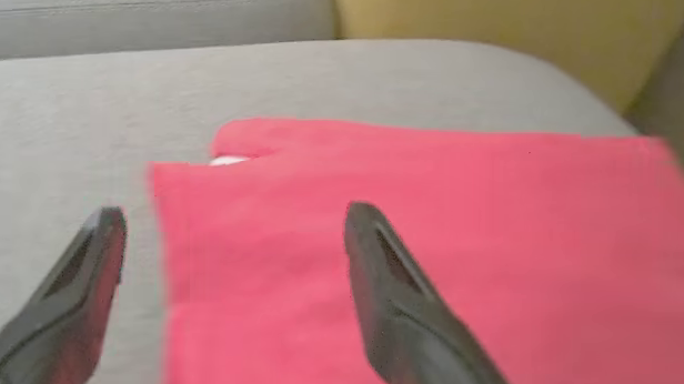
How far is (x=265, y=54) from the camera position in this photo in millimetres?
370

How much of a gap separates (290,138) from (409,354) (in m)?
0.165

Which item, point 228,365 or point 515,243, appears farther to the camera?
point 515,243

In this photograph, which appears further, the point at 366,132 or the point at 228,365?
the point at 366,132

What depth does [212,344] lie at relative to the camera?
0.179m

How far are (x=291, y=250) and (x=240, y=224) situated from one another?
20 mm

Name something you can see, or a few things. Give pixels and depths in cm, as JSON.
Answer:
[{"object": "folded garment", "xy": [514, 290], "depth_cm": 20.9}]

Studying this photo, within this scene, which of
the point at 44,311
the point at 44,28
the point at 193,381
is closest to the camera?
the point at 44,311

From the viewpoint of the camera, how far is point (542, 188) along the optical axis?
241 millimetres

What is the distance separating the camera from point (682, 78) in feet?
1.839

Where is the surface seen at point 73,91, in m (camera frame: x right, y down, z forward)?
(-0.158, -0.060, 0.302)

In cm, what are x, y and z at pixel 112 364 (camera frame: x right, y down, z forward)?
(-8.4, 6.4, 19.1)

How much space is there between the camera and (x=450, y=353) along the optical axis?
0.078 m

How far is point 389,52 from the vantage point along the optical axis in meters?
0.394

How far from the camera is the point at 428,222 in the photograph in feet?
0.724

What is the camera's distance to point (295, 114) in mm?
307

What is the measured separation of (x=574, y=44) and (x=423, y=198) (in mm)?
369

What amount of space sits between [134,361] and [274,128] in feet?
0.370
